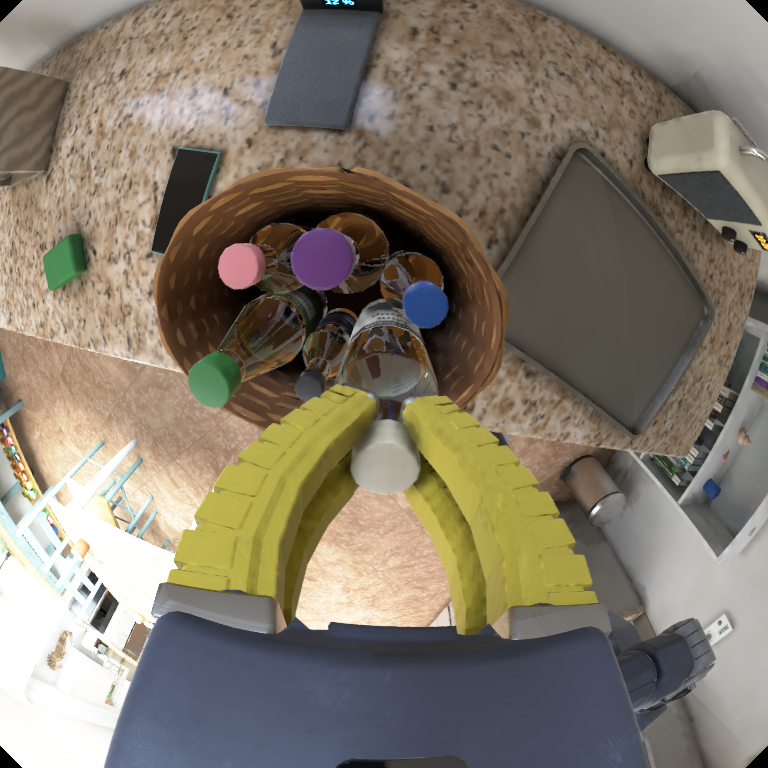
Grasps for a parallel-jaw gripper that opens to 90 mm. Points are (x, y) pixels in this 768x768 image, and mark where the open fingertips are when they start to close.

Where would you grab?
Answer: [[76, 283], [80, 229]]

